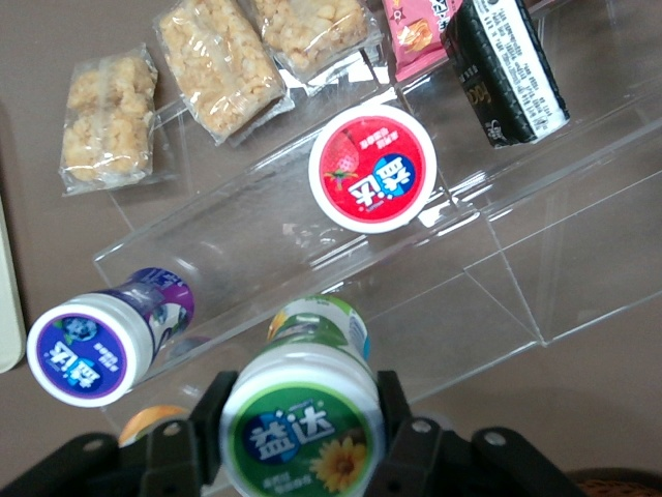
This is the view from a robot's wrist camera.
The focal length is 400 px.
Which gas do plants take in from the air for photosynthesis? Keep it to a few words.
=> Carbon dioxide
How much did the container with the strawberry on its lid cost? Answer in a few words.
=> Can't tell from the photo.
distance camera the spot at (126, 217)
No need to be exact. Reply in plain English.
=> Approximately 354 mm.
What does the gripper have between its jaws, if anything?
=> It has a white bottle with a green lid label showing a yellow flower between its jaws.
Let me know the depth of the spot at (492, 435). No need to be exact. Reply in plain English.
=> Depth: 101 mm.
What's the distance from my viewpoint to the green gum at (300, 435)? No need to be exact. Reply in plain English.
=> Close to 122 mm.
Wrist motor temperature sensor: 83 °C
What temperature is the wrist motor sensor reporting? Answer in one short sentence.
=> The wrist motor sensor is reporting 83 °C.
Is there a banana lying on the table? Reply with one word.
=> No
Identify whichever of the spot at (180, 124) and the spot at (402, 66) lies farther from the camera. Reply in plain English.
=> The spot at (180, 124) sits farther back.
